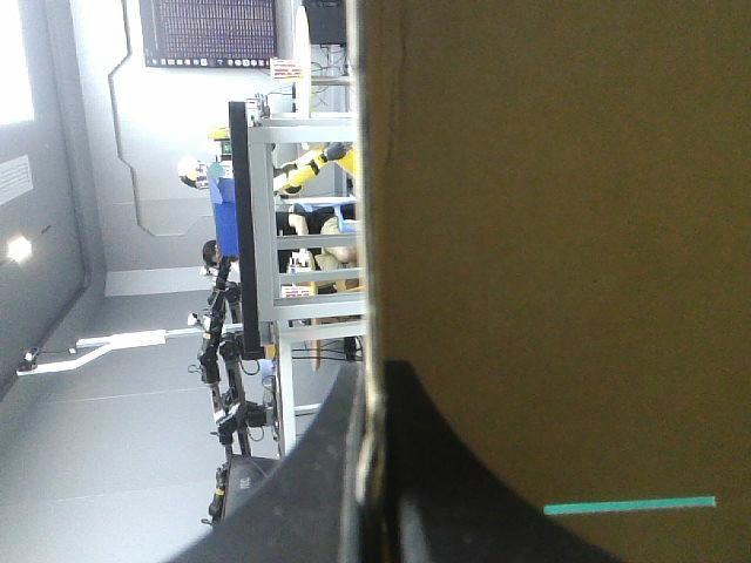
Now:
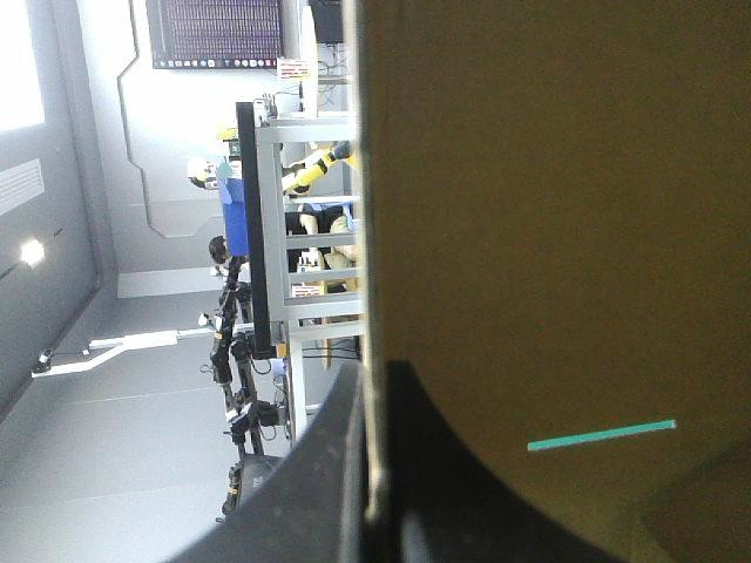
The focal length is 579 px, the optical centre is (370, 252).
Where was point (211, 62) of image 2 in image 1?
[204, 61]
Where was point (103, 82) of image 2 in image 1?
[94, 80]
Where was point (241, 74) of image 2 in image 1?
[233, 74]
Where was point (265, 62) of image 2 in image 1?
[258, 62]
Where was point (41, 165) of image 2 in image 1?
[30, 162]
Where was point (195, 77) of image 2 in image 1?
[187, 76]
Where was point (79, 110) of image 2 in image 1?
[69, 107]
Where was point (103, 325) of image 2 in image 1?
[91, 324]
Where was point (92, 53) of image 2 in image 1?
[83, 50]
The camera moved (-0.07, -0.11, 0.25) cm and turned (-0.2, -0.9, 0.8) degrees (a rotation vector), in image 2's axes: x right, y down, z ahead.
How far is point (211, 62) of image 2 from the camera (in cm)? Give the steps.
In image 1: (204, 61)
Lens distortion: small
Without the rotation = (204, 61) rotated by (0.2, 0.9, -0.8) degrees = (211, 62)
Disparity in x = 211 - 211 = 0 px, too small to triangulate
Depth: about 449.8 cm
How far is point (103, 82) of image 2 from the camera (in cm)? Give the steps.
In image 1: (94, 80)
Lens distortion: small
Without the rotation = (94, 80) rotated by (0.2, 0.9, -0.8) degrees = (102, 83)
Disparity in x = 102 - 103 = -1 px, too small to triangulate
Depth: about 437.5 cm
